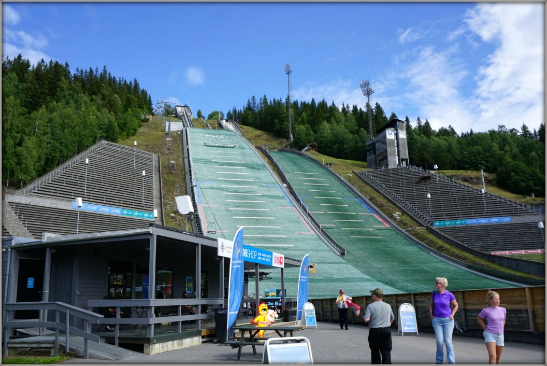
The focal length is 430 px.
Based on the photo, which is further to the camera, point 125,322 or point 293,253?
point 293,253

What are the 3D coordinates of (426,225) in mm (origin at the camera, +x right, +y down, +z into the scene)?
(14513, 4066, 40531)

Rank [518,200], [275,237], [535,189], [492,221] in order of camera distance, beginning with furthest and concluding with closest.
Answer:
[535,189] > [518,200] > [492,221] > [275,237]

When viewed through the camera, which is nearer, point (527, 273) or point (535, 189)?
point (527, 273)

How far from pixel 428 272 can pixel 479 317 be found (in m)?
24.4

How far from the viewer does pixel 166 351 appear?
947 centimetres

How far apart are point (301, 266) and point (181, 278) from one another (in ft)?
15.1

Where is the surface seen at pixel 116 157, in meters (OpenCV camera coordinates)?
(-17.18, -2.80, 46.56)

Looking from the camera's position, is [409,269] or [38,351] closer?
[38,351]

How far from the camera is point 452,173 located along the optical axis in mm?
65625

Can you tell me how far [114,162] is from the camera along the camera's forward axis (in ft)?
147

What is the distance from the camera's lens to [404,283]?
88.6ft

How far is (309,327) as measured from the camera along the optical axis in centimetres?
1531

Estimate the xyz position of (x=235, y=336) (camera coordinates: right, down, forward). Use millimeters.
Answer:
(-990, 4047, 11227)

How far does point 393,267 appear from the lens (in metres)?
30.2

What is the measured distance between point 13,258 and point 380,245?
28335mm

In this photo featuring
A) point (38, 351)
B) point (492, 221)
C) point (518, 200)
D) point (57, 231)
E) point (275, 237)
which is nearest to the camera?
point (38, 351)

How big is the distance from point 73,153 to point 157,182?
1283 centimetres

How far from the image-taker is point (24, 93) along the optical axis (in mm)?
65250

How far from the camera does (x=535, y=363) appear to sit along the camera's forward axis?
7508mm

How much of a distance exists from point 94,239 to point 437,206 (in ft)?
134

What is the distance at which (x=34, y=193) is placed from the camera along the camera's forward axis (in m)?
31.4

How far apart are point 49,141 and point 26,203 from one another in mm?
15784
